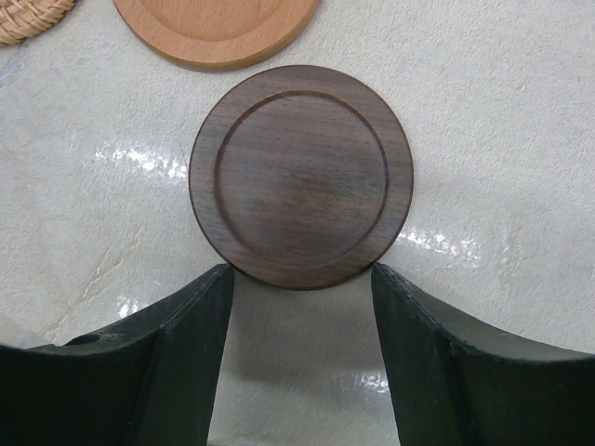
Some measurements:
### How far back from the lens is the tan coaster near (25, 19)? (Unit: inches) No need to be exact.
I'd say 6 in.

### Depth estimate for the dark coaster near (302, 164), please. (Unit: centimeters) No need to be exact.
The depth is 15 cm.

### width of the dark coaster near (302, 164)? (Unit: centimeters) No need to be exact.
It's about 9 cm across.

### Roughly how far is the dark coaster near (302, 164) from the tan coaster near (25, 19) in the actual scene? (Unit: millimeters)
Just about 129 mm.

